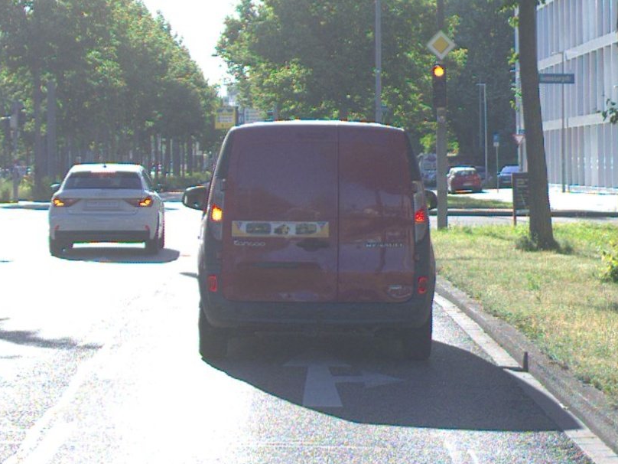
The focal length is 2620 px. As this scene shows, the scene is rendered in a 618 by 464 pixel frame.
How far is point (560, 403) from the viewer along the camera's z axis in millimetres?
15934

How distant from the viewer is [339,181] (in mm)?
18849

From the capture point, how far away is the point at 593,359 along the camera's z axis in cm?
1703

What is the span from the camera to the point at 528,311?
73.6 feet

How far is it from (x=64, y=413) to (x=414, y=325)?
507 cm

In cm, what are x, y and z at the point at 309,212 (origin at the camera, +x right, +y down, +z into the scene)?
(0, -14, 1883)

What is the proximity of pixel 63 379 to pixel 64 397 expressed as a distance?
133 cm

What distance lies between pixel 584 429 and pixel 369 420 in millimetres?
1201

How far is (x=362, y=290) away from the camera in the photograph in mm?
18831

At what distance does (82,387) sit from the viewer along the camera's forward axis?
53.4 ft

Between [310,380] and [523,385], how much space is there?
1.38 meters

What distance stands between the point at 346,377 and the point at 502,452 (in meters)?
3.83

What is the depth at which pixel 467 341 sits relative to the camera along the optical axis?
67.7 ft

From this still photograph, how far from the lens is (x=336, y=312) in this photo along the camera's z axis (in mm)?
18790

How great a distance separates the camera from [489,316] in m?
23.4

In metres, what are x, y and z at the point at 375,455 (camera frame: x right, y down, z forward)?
(0.33, 1.10, 12.94)

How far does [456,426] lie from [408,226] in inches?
173

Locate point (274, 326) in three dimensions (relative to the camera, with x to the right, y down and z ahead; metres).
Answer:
(-0.25, 0.69, 19.48)
